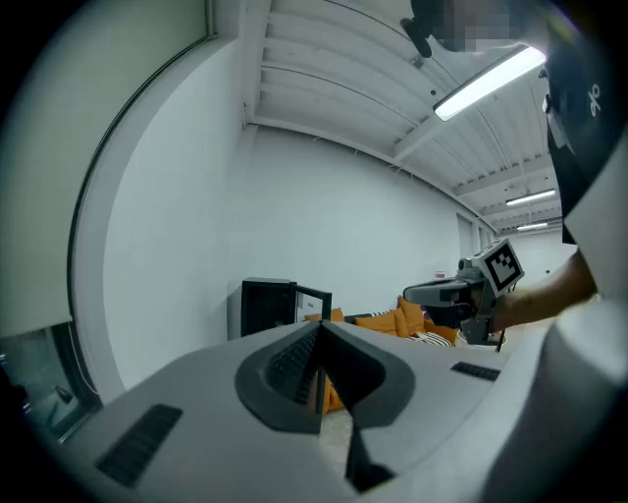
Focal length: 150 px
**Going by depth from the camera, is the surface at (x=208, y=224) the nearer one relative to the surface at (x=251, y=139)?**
yes

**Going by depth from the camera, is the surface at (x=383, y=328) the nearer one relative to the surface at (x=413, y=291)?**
no

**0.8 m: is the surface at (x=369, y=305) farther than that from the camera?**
yes

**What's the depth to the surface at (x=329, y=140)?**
About 1.73 m from the camera.

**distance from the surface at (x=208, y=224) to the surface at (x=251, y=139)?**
Best guess: 1.11 m.

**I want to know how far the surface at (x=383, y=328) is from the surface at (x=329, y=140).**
About 2.40 m.

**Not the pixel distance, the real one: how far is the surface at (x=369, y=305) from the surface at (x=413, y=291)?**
Roughly 1.62 m in a straight line.

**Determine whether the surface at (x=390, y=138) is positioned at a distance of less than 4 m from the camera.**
yes

